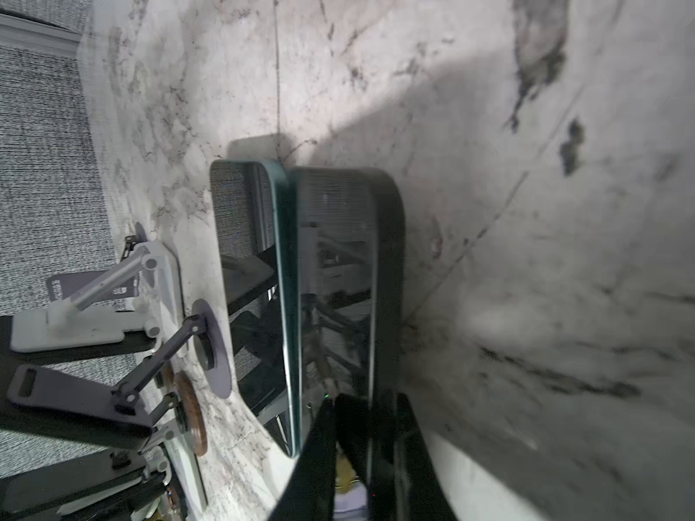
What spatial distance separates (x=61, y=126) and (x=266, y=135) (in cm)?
78.5

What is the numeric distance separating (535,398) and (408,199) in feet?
0.188

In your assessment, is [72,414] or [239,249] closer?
[239,249]

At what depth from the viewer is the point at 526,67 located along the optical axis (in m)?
0.058

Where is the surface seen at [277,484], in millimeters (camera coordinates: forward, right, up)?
(202, -47, -141)

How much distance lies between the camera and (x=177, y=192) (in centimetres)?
24.7

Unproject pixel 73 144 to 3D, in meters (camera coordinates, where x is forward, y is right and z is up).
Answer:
(0.643, -0.601, 0.240)

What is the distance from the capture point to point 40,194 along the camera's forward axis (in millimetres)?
628

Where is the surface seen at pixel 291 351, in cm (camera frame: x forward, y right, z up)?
(13.6, -2.6, -3.9)

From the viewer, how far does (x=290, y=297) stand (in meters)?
0.128

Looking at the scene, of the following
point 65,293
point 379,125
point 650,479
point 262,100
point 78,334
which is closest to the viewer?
point 650,479

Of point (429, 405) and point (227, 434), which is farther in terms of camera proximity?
point (227, 434)

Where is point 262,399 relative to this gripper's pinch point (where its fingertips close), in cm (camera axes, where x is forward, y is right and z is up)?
(7.6, -5.0, -2.8)

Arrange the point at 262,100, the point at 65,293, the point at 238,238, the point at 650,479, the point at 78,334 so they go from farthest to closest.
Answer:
the point at 65,293
the point at 78,334
the point at 238,238
the point at 262,100
the point at 650,479

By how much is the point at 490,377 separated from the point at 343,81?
94 mm

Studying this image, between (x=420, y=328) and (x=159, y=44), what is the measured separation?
0.266 metres

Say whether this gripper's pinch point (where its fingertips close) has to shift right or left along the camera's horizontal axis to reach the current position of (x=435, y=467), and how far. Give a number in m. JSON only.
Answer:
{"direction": "right", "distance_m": 0.028}

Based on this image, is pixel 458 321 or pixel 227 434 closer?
pixel 458 321

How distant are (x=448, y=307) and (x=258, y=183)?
0.297ft

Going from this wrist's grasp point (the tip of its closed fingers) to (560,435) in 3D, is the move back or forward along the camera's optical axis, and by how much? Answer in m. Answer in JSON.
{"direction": "back", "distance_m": 0.028}

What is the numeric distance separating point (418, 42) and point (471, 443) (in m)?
0.105

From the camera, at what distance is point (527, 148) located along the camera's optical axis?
61 mm

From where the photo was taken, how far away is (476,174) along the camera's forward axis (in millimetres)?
70

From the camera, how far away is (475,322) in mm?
77

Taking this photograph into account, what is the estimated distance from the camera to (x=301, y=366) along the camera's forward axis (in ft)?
0.412

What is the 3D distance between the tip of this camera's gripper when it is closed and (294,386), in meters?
0.053

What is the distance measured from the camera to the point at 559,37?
0.054 m
